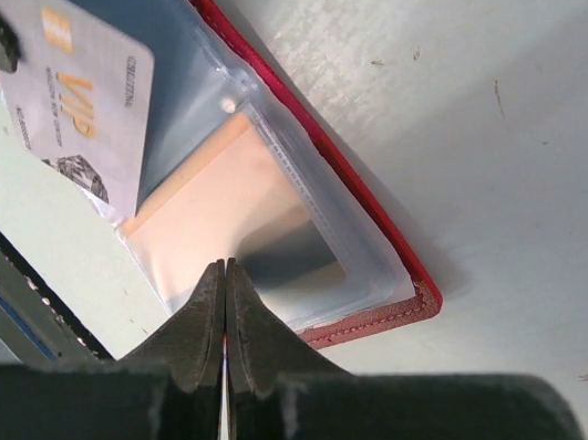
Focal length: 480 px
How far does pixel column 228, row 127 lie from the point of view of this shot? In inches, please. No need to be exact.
The depth is 5 inches.
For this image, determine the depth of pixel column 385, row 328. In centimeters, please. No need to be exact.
Estimated at 15 centimeters.
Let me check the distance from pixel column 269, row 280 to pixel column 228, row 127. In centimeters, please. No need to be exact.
approx 5 centimeters
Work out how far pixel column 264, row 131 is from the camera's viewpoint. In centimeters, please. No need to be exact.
About 12 centimeters from the camera.
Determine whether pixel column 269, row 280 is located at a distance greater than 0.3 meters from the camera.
No.
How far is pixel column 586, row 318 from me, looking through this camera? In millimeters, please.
I'd estimate 123 millimeters.
